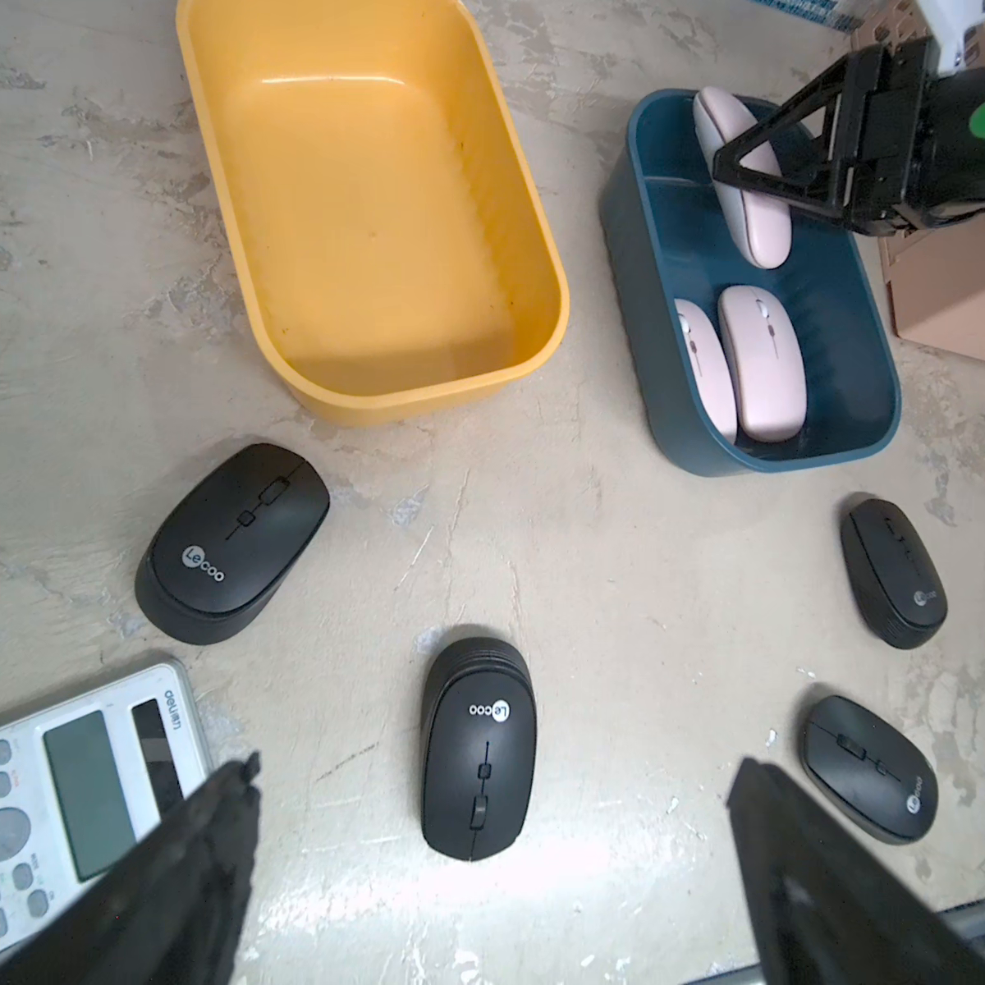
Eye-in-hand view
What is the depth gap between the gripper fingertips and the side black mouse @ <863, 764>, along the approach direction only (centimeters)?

about 16.5 cm

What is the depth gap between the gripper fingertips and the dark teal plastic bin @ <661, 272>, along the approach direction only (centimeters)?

about 28.0 cm

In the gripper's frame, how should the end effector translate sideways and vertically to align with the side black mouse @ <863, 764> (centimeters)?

right by 21.7 cm and down by 21.1 cm

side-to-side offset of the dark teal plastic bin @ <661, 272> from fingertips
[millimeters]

right by 89 mm

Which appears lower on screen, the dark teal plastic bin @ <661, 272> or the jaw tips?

the jaw tips

